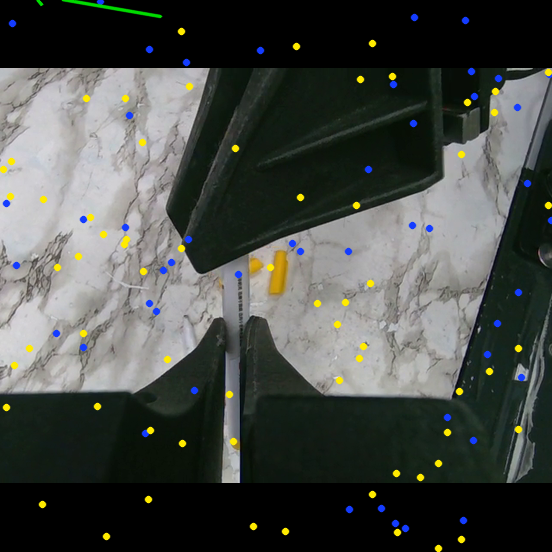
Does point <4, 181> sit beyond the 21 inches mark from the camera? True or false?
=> False
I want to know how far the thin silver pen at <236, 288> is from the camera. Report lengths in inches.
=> 5.3 inches
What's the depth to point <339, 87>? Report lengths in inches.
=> 4.1 inches
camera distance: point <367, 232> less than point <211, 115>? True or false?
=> False
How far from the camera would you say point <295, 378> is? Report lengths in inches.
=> 3.4 inches
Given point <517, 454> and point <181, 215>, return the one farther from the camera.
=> Point <517, 454>
